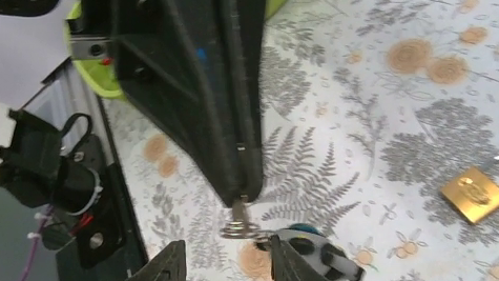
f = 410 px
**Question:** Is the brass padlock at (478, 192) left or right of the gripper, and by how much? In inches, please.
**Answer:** That's 7.2in right.

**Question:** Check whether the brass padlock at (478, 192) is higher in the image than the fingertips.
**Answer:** Yes.

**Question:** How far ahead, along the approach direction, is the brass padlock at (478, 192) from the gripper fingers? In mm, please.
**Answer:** The brass padlock at (478, 192) is 117mm ahead.

